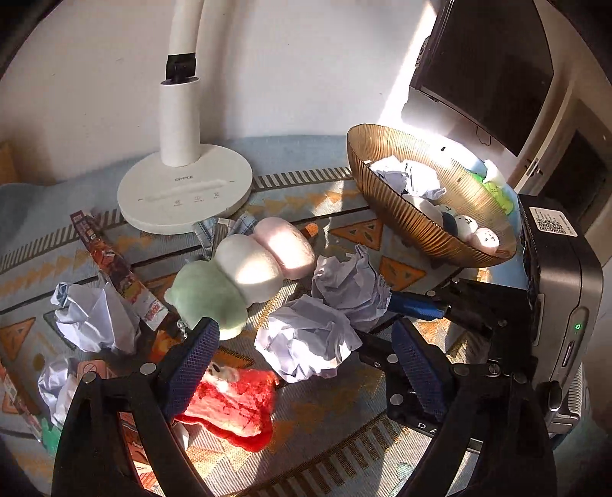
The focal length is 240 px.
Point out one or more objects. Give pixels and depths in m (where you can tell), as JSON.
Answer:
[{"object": "red plush toy", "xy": [228, 400], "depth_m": 0.105}, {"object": "dark monitor", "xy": [485, 65]}]

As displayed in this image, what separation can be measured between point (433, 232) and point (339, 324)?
4.56 inches

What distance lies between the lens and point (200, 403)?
9.9 cm

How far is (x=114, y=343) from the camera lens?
9.4cm

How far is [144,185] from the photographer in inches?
7.80

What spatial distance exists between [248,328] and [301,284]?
57mm

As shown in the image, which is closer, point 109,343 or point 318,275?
point 109,343

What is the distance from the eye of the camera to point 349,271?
0.504 ft

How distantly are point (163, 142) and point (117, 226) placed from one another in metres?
0.104

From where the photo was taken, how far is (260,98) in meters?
0.281

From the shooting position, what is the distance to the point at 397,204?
185 millimetres

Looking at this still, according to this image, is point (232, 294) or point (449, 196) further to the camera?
point (449, 196)

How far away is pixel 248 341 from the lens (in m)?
0.151

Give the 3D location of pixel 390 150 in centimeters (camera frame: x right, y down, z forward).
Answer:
(14.0, -17.0, 33.4)

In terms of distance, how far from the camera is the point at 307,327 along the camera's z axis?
0.119m

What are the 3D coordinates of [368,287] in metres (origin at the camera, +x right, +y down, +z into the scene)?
(0.042, 0.021, 0.147)

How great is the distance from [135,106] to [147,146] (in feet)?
0.214

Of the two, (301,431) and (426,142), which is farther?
(426,142)
